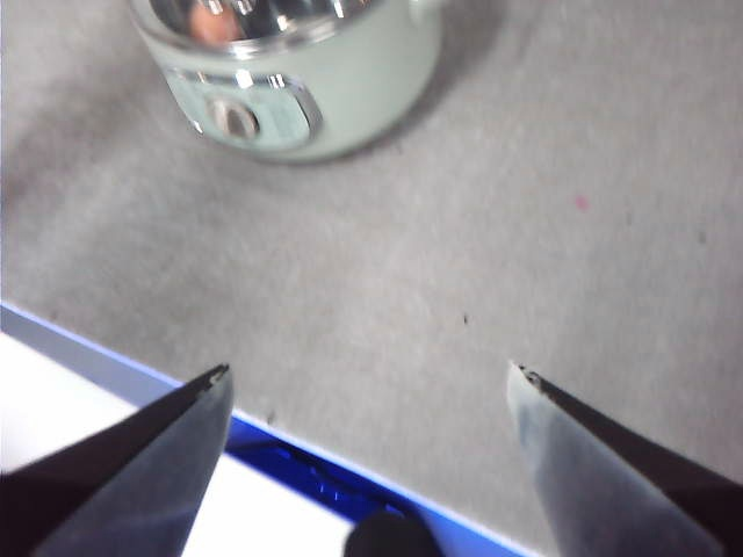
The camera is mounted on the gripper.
end-effector offset to the egg near [213, 29] - Left: 0.139 m, up: 0.106 m, forward: 0.370 m
